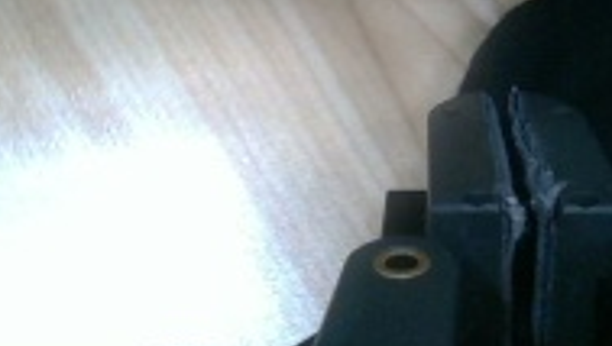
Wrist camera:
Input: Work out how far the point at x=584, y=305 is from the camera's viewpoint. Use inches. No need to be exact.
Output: ~3 in
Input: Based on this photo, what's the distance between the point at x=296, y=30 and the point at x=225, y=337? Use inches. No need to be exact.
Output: ~2 in
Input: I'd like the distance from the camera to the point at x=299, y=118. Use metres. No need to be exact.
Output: ~0.12 m
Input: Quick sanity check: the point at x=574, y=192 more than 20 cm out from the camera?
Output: no
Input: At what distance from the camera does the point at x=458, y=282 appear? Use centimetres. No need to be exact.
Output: ~7 cm
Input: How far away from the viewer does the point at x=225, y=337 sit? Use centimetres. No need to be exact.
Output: ~11 cm
